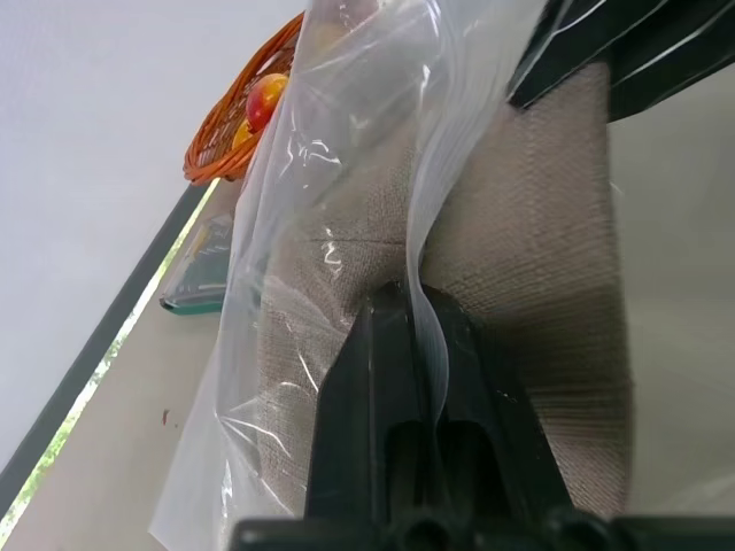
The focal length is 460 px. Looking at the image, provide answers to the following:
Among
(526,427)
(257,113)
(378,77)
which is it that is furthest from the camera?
(257,113)

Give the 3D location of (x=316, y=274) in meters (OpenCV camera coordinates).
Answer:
(-0.013, -0.001, 0.112)

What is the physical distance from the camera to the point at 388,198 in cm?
10.5

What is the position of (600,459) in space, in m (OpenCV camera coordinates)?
(0.040, 0.032, 0.078)

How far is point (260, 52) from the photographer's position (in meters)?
0.516

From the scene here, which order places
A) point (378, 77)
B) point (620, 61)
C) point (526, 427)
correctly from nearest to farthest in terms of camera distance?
point (526, 427) < point (620, 61) < point (378, 77)

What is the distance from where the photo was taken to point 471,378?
2.64 inches

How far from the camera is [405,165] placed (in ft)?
0.348

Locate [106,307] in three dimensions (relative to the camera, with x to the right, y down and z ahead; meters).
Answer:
(-0.309, 0.034, 0.533)

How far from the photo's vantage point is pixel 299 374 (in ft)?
0.365

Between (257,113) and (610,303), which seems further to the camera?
(257,113)

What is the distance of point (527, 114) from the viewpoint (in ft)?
0.295

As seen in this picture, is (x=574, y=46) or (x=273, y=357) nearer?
(x=574, y=46)

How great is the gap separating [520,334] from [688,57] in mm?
57

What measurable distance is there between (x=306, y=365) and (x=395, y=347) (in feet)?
0.148

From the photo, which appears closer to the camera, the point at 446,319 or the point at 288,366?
the point at 446,319

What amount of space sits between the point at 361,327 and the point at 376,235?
0.032 m

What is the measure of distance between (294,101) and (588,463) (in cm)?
12.5

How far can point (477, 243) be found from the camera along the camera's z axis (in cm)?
9.0

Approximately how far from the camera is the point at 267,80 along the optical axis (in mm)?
411

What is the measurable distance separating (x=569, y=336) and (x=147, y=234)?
1.903 feet

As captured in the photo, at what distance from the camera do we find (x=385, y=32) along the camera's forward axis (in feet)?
0.432

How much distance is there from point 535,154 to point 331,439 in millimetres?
65
